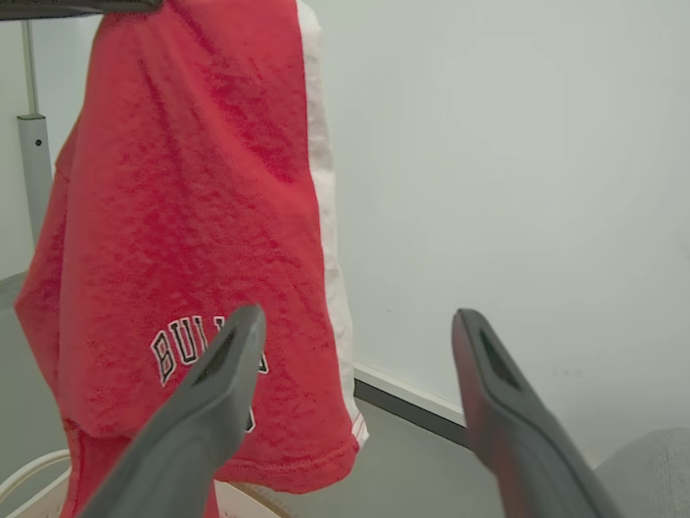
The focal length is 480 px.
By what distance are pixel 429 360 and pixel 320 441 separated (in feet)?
1.969

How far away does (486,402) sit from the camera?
0.267 ft

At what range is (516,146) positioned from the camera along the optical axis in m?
0.620

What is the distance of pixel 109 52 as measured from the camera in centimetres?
18.4

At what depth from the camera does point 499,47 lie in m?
0.601

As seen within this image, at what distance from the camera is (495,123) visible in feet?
2.053

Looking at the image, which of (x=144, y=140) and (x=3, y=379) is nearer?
(x=144, y=140)

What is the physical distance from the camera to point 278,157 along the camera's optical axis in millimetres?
191

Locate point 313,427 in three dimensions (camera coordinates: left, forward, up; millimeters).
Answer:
(13, 194, -70)

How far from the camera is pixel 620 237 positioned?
58.5cm

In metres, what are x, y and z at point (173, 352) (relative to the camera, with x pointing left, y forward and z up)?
(0.070, 0.194, -0.038)

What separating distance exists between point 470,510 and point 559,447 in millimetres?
724

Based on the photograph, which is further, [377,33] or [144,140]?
[377,33]

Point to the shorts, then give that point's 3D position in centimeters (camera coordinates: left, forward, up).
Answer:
(189, 224), at (6.0, 18.6, 1.3)

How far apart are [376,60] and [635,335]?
1.688 feet

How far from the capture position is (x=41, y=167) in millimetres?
892

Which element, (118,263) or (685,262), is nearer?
(118,263)

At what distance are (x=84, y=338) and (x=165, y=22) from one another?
125 mm
